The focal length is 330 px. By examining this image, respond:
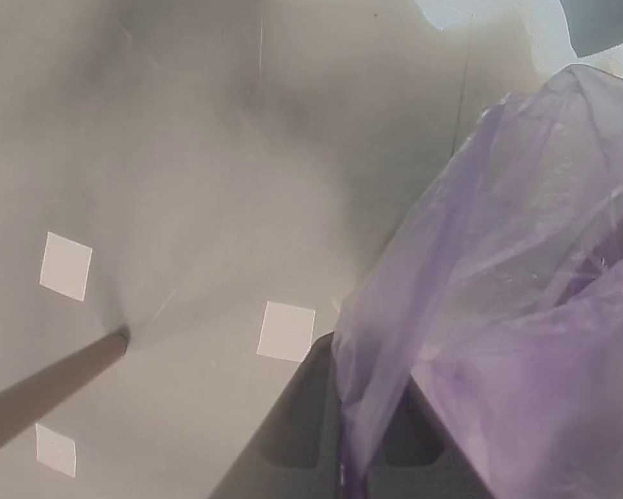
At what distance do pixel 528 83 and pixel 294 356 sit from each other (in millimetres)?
429

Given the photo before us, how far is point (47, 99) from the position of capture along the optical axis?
11.43 inches

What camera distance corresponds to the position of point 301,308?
348 mm

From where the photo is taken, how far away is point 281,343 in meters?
0.352

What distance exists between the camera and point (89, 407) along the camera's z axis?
0.349 meters

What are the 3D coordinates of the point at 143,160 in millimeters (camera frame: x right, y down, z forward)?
(-170, -82, 311)

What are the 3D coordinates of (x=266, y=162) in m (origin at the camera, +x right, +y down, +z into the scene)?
(-0.045, -0.084, 0.322)

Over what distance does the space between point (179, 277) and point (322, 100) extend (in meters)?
0.231

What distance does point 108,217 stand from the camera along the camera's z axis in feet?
1.038

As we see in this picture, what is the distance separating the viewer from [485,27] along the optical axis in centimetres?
31.7

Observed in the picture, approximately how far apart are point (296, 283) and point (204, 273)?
0.092 m

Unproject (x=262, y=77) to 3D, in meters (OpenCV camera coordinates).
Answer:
(-0.053, -0.171, 0.307)

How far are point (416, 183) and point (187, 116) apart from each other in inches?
9.78

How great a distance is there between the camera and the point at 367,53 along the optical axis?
31.2 cm

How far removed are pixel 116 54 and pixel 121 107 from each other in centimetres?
6.2

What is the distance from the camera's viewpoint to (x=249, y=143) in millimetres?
317

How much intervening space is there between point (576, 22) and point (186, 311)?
57.1cm

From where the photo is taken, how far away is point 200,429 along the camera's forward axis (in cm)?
36.2
